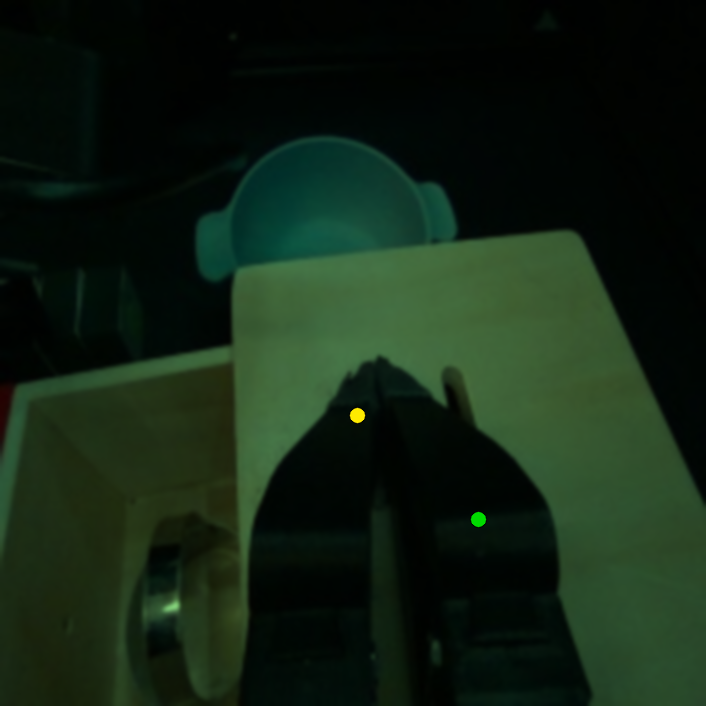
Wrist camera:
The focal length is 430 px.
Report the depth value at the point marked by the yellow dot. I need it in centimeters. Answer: 11.0 centimetres.
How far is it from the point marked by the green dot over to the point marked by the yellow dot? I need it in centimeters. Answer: 4.3 centimetres.
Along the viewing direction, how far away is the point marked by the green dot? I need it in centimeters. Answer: 7.3 centimetres.
